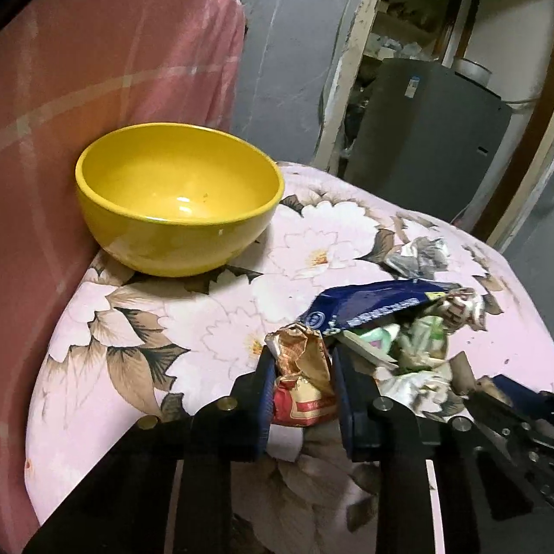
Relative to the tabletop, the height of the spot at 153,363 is 0 cm.
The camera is 12 cm above the tabletop.
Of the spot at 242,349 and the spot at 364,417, the spot at 364,417 is higher.
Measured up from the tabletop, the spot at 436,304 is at 4 cm.
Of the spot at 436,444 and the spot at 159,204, the spot at 436,444 is higher.
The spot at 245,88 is 10 cm above the tabletop.
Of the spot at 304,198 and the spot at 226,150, the spot at 226,150 is higher.
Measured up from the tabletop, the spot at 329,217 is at 2 cm.
